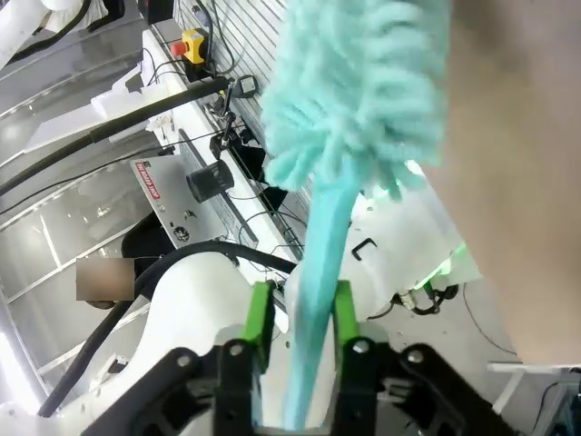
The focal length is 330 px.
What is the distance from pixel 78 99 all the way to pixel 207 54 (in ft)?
9.168

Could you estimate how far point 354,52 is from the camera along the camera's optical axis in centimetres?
9.9

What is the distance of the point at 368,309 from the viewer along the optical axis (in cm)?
38.1

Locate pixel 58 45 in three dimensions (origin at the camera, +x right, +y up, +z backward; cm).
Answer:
(-267.9, 206.7, -270.6)

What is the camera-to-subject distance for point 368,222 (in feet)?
1.388

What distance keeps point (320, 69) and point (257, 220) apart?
2.412 ft

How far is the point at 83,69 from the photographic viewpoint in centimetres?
275.1

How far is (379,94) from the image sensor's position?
101 mm

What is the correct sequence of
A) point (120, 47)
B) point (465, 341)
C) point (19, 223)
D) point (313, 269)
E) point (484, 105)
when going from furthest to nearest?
point (120, 47) → point (19, 223) → point (465, 341) → point (484, 105) → point (313, 269)

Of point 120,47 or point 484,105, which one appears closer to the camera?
point 484,105

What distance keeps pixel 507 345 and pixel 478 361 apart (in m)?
0.251

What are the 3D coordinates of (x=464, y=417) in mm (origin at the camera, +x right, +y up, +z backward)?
(45, -50, -66)

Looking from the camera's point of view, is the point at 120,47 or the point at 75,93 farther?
the point at 120,47

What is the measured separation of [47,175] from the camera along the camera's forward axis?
2.359m

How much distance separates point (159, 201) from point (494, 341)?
64.44 inches

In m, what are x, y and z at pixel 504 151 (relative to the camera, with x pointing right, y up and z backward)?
(0.161, 0.055, -0.206)

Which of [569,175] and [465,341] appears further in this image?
[465,341]

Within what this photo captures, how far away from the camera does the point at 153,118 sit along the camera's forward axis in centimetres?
119.9

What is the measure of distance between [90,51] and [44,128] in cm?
301.4

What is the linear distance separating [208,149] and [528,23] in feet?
2.727

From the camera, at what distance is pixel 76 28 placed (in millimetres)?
1914

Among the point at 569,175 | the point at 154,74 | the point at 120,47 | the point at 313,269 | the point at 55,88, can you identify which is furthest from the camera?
the point at 120,47

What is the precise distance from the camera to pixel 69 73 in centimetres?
268.3
